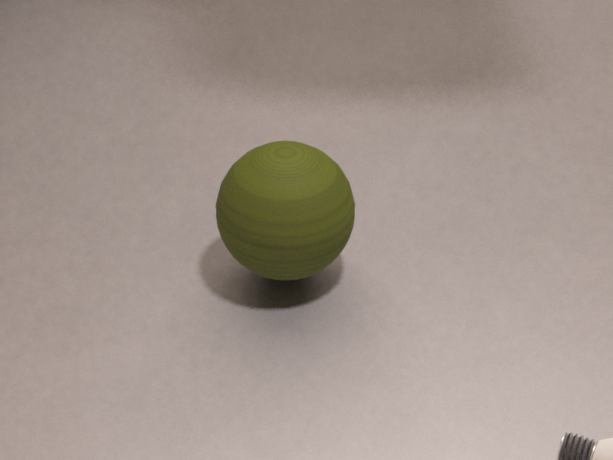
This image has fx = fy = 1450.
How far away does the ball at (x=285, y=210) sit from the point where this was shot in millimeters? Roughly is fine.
562 millimeters

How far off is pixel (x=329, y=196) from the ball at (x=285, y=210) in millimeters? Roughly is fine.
19 millimeters

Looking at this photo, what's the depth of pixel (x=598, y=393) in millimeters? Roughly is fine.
544 millimeters

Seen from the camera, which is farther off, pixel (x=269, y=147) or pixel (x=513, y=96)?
Pixel (x=513, y=96)

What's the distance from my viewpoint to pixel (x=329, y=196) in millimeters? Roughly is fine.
569 millimeters

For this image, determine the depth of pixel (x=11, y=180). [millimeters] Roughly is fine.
658 millimeters

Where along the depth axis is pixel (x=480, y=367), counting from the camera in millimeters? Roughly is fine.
555 millimeters

